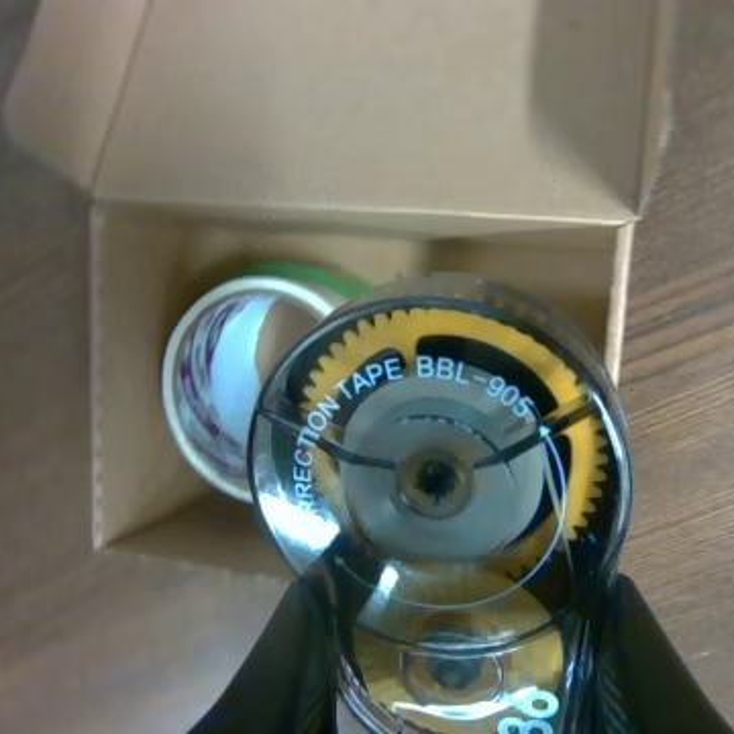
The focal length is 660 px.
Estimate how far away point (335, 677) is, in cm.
8.2
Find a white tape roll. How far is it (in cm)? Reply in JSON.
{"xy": [211, 357], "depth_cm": 28.4}
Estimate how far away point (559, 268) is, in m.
0.304
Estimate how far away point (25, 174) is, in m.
0.363
